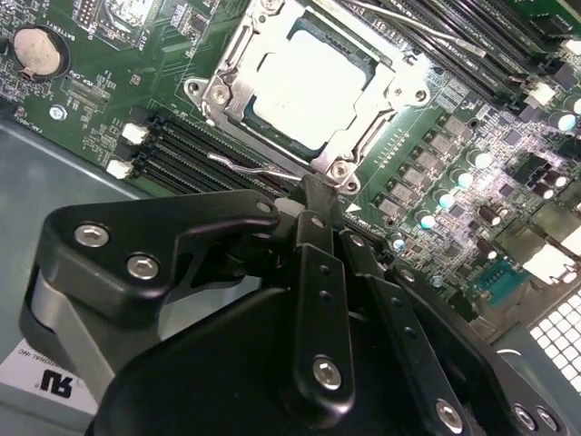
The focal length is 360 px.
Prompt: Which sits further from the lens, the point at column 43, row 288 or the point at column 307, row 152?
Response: point at column 307, row 152

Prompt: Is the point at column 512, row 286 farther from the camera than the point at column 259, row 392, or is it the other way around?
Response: point at column 512, row 286

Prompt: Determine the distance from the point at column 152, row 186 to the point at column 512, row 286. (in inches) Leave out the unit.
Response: 9

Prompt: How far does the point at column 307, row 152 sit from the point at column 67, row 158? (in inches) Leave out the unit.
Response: 5

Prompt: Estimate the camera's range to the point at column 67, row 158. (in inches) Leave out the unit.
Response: 7

